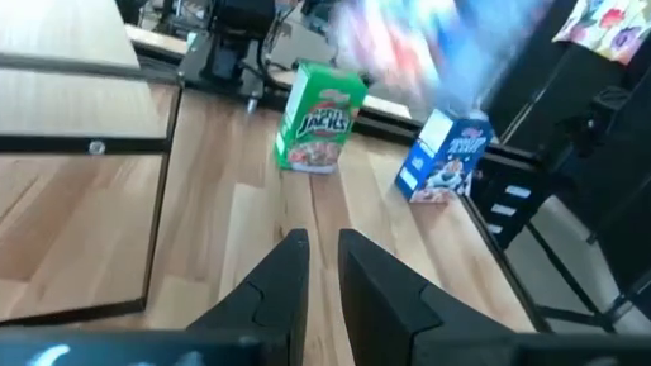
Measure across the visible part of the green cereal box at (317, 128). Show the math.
Real size ≈ 12.8 cm
Edge pixels: (304, 170), (336, 68)
Size in the image = √((336 − 304)² + (170 − 68)²) = 107 px
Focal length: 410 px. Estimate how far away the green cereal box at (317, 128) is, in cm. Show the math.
Distance from the camera = focal length × real size ÷ size in the image = 410 × 12.8 ÷ 107 = 49.0 cm
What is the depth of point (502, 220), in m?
0.74
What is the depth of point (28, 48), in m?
0.24
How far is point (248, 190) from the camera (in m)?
0.45
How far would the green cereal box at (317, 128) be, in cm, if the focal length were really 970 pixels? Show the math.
Distance from the camera = focal length × real size ÷ size in the image = 970 × 12.8 ÷ 107 = 116.0 cm
